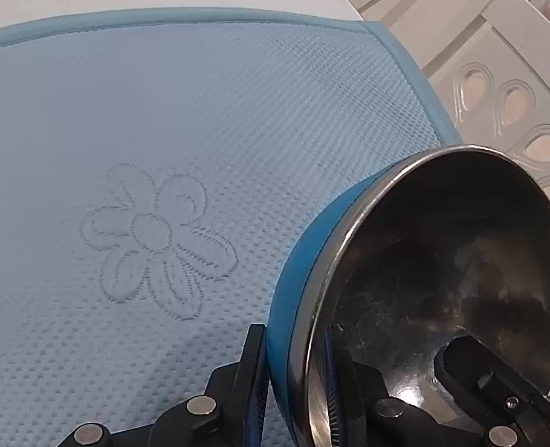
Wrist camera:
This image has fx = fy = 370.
Distance, point (237, 9) to point (132, 231)?
[A] 270 millimetres
[B] 471 millimetres
[C] 155 millimetres
=> A
how far away is point (200, 349) from the camera in this shot
[A] 113 millimetres
[B] 186 millimetres
=> B
I need to know: is point (182, 48) nearer the camera than point (45, 267) is?
[A] Yes
[B] No
=> B
Compute the depth difference, point (132, 231) minus point (489, 170).
[A] 337 millimetres
[B] 50 millimetres
[C] 94 millimetres
[D] 178 millimetres
=> C
What distance separates point (213, 400) from the camera?
[A] 153 millimetres
[B] 75 millimetres
=> B
